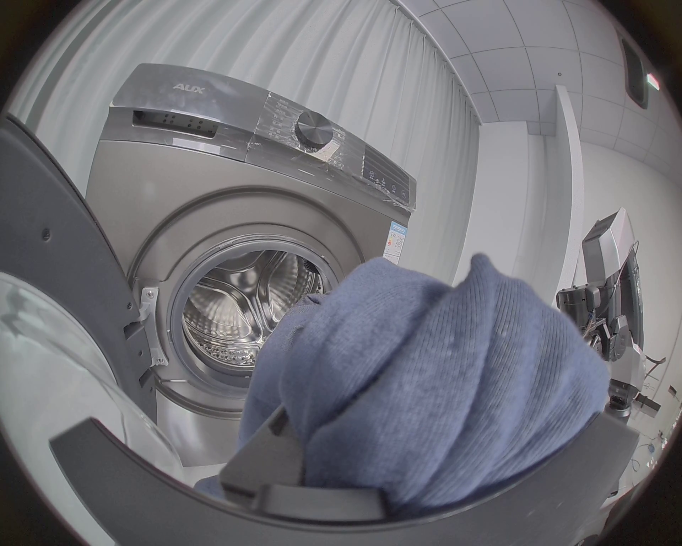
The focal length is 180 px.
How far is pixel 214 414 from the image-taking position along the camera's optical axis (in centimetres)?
26.6

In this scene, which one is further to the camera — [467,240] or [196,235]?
[467,240]

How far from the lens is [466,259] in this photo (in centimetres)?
210.2

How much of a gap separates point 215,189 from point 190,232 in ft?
0.213

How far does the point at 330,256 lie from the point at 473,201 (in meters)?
2.635

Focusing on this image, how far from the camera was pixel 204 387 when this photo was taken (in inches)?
9.88

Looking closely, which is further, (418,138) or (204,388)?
(418,138)

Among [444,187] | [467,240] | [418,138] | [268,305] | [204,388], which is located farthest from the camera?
[467,240]

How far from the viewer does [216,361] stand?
32.0 centimetres

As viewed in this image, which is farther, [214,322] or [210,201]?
[214,322]

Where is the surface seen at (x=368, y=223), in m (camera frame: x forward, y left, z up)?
(0.354, -0.054, 0.096)

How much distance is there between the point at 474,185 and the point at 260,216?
279.5 centimetres

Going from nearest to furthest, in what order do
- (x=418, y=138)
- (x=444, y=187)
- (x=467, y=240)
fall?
(x=418, y=138)
(x=444, y=187)
(x=467, y=240)

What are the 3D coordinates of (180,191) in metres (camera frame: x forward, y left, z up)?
(0.170, 0.196, 0.099)

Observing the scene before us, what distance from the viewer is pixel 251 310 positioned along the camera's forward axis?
561mm

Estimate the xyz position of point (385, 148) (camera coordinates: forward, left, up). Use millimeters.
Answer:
(1010, -282, 785)

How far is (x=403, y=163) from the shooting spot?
1.135 m

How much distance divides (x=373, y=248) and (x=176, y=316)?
1.206 feet

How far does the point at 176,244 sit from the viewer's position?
19.1 centimetres

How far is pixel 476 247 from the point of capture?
2.026 m

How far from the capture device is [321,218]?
0.992 feet

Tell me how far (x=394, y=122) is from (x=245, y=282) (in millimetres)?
1306

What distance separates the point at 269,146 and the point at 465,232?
2620 mm
